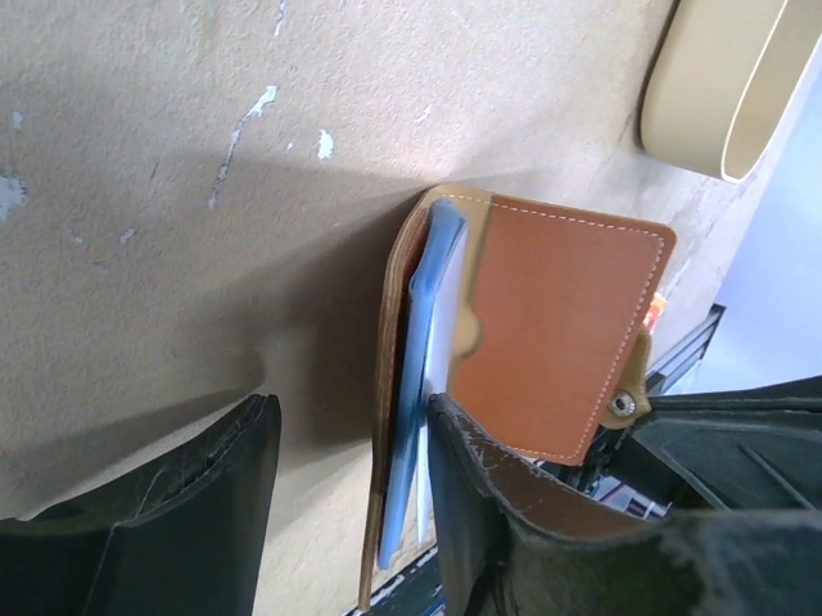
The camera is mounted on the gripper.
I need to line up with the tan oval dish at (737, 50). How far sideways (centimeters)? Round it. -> Around 15 centimeters to the right.
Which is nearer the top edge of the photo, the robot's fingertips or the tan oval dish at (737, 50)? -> The tan oval dish at (737, 50) is closer to the top edge than the robot's fingertips.
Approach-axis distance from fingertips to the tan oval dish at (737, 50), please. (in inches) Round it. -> About 6 inches.
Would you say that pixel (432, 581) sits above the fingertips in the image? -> No.
